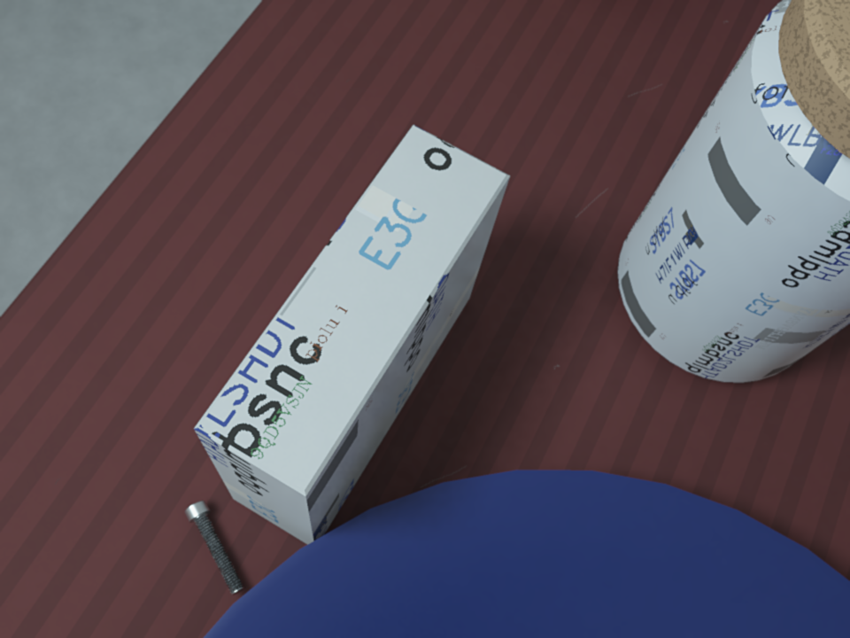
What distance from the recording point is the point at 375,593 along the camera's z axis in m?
0.220

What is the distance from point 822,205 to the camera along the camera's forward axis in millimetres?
180

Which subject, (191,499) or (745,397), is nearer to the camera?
(191,499)

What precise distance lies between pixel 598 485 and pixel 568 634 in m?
0.041

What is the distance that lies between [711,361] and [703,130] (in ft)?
0.242

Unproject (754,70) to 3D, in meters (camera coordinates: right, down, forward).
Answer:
(0.072, -0.054, 0.186)

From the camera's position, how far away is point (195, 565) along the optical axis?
0.766 ft

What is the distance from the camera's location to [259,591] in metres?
0.212

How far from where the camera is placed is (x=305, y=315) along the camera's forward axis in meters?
0.187

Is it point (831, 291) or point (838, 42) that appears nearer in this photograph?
point (838, 42)

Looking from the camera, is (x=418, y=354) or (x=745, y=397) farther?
(x=745, y=397)

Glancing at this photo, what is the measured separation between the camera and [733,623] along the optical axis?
0.749 ft

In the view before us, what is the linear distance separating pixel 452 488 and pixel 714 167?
0.346 ft

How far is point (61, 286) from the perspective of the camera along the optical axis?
262mm

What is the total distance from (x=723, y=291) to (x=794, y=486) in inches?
3.01

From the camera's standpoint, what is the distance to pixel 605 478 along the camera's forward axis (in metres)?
0.232

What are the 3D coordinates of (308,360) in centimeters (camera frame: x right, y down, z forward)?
(-2.5, 0.9, 18.3)
